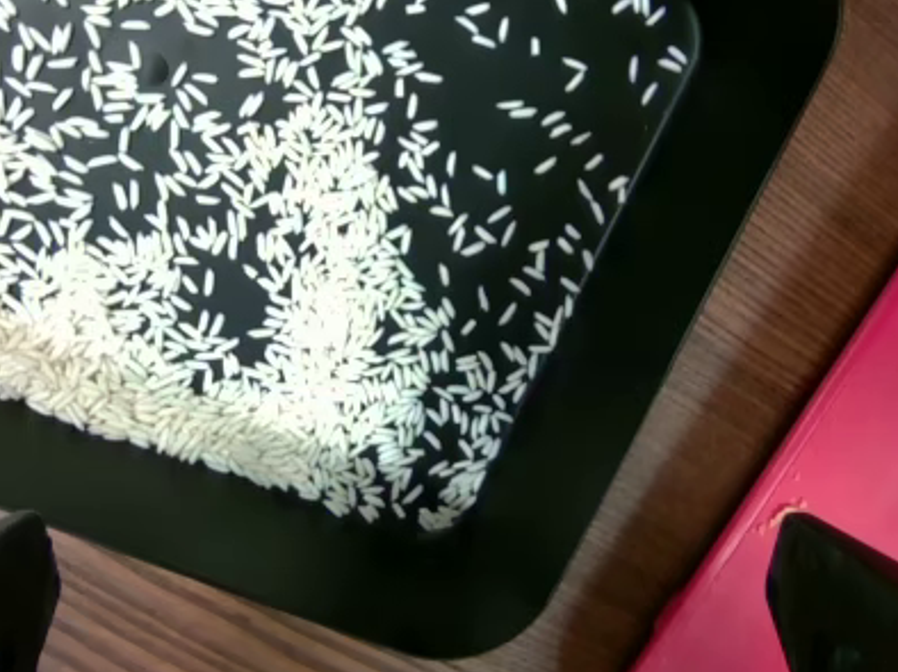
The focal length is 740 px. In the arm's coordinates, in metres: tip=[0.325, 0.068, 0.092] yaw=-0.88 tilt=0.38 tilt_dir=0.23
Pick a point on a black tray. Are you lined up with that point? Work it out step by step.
Black tray: pixel (441, 593)
Where the gripper would land: (347, 373)
Error right in the picture ≈ 0.023 m
Error up in the picture ≈ -0.054 m
Picture right, in the arm's axes = (cos(yaw), sin(yaw)) = (cos(-0.88), sin(-0.88)) = (0.637, -0.771)
Picture up, in the arm's axes = (-sin(yaw), cos(yaw)) = (0.771, 0.637)
Move = error right × picture right + error up × picture up = 0.023 × (0.637, -0.771) + (-0.054) × (0.771, 0.637) = (-0.027, -0.052) m
Goal = tip + move = (0.325, 0.068) + (-0.027, -0.052) = (0.298, 0.016) m
Distance to move = √((-0.027)² + (-0.052)²) = 0.059 m
Lined up (within 0.02 m)? 0.059 ≥ 0.02, so no
